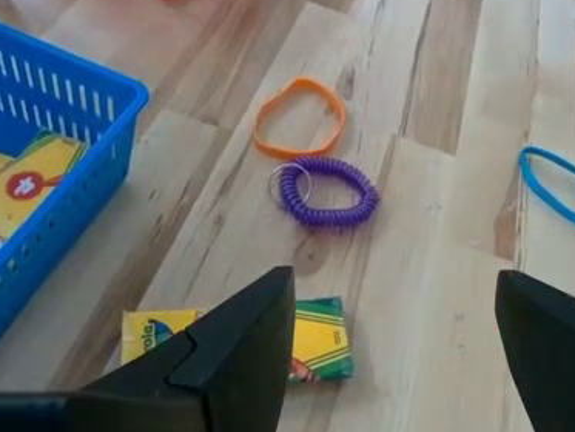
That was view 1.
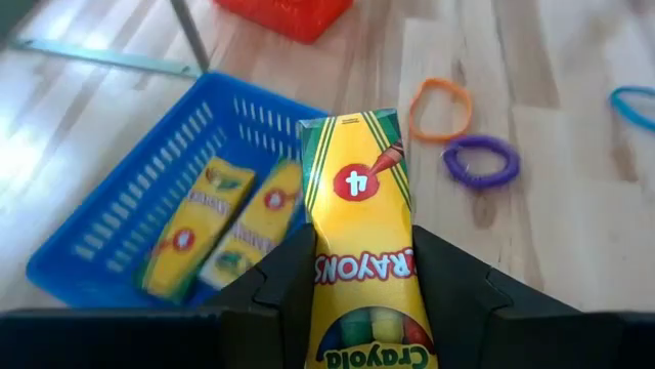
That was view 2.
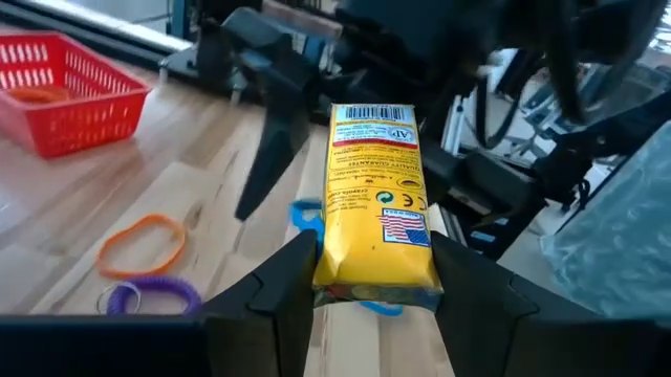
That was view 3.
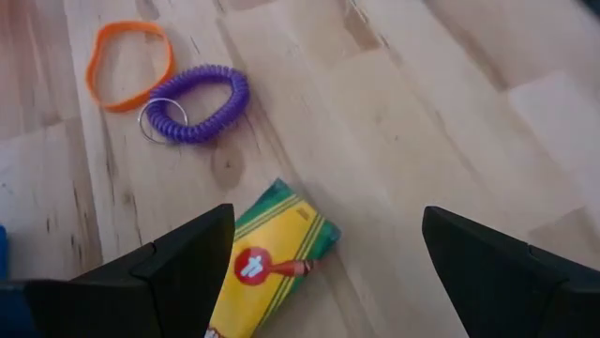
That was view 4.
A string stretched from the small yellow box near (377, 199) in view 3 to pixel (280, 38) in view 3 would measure 120mm.
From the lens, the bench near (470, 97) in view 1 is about 339mm away.
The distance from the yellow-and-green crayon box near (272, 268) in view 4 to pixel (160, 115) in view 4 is 97mm.
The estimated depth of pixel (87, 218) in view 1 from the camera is 246mm.
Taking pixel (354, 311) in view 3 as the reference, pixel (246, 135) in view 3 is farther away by 174mm.
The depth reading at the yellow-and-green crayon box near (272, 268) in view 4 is 119mm.
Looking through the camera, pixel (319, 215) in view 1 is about 260mm away.
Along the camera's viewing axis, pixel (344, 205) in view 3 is 102mm out.
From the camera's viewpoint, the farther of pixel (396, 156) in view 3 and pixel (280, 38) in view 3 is pixel (280, 38) in view 3.
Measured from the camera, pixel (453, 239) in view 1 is 274mm away.
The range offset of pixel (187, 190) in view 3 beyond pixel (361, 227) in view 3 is 227mm.
